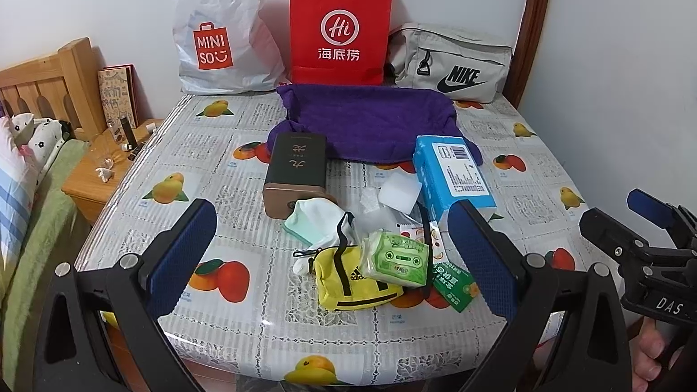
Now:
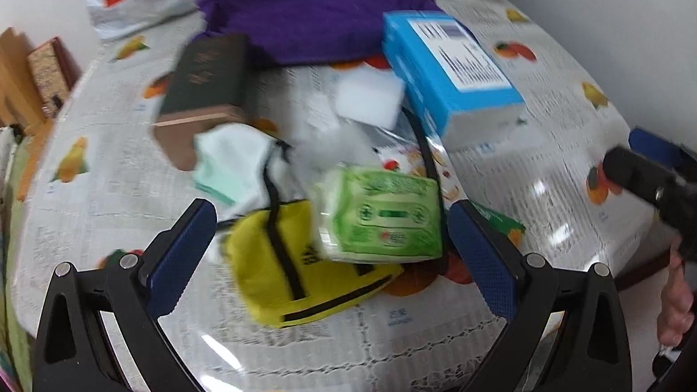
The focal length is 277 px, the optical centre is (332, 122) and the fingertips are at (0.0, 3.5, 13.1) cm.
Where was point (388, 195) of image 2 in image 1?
[402, 248]
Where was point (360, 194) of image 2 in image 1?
[388, 245]
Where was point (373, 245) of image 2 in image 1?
[391, 271]
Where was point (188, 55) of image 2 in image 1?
[284, 142]
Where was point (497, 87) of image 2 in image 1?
[479, 196]
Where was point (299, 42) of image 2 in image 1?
[358, 146]
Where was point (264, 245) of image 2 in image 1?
[334, 264]
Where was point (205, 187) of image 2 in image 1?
[289, 230]
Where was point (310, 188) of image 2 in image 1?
[361, 240]
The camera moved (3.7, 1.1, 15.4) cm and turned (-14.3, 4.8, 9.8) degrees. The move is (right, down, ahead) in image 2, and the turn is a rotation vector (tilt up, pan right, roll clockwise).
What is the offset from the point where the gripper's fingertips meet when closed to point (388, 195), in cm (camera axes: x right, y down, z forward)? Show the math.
Same point in image 1: (402, 248)
Lens distortion: too large to triangulate
Depth by eye: about 15.7 cm
Right of the camera: about 3.3 cm
Down from the camera: about 4.3 cm
Offset = (right, down, depth) - fingertips = (3.3, 4.3, 15.7) - (0.0, 3.5, 13.1) = (3.3, 0.8, 2.6) cm
Between the fingers? no
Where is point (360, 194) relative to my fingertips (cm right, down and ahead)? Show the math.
Same point in image 1: (388, 245)
Lens distortion: too large to triangulate
Depth by eye: about 15.2 cm
Right of the camera = (x - centre x) * depth / focal length = (360 - 332) * 15.2 / 277 = 1.5 cm
Down from the camera = (y - centre y) * depth / focal length = (194 - 122) * 15.2 / 277 = 4.0 cm
Offset = (right, down, depth) - fingertips = (1.5, 4.0, 15.2) - (0.0, 3.5, 13.1) = (1.5, 0.5, 2.1) cm
Between the fingers? no
